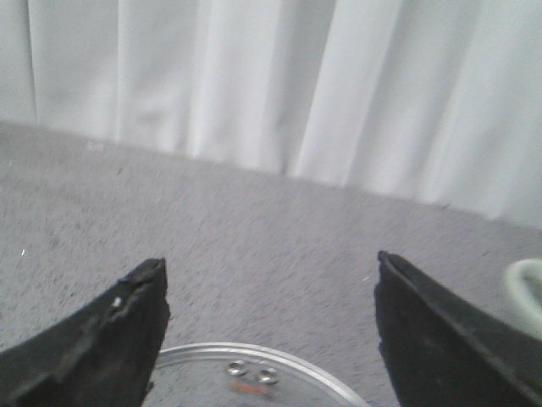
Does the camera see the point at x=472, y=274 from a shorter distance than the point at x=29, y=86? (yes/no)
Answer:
yes
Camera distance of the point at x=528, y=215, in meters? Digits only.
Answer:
0.541
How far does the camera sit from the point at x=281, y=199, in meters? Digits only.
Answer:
0.554
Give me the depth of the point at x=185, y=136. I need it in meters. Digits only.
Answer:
0.625
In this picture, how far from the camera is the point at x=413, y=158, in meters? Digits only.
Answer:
0.567
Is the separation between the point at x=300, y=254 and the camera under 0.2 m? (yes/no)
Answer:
no
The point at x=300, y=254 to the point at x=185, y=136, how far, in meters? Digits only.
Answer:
0.282
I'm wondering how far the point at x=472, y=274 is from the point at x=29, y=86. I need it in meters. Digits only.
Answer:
0.661
